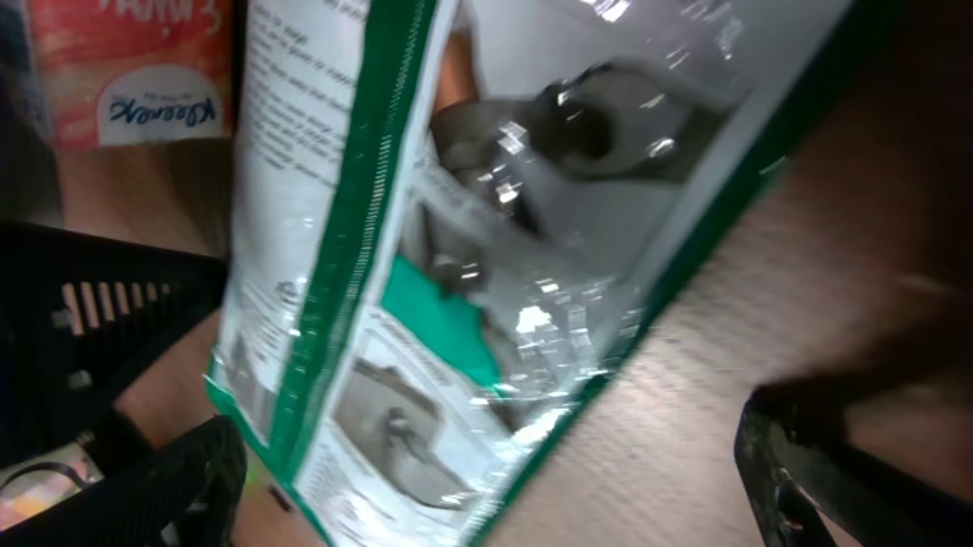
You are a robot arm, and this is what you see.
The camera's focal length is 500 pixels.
Check whether the green packet sits less than 4 cm away from the jaw tips. Answer yes or no.
Answer: No.
